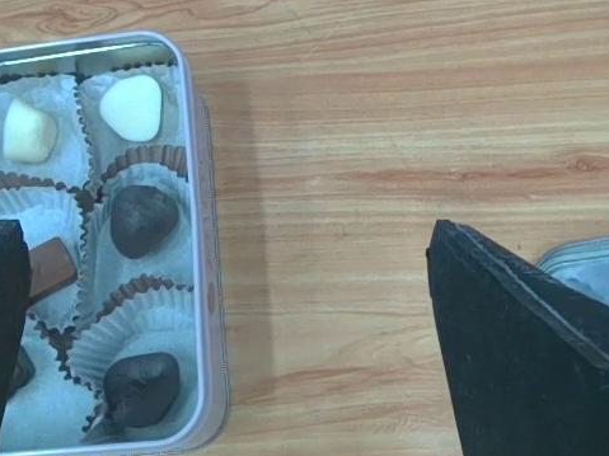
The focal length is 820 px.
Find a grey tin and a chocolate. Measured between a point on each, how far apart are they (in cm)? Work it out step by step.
Grey tin: at (83, 56), depth ≈ 40.0 cm
Chocolate: at (145, 215), depth ≈ 37.8 cm
Difference in the image plane ≈ 8.2 cm
Depth difference = 40.0 - 37.8 = 2.2 cm
Distance = √(difference in the image plane² + depth difference²) = √(8.2² + 2.2²) = 8.5 cm
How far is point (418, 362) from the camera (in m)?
0.360
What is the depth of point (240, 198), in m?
0.401
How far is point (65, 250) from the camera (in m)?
0.379
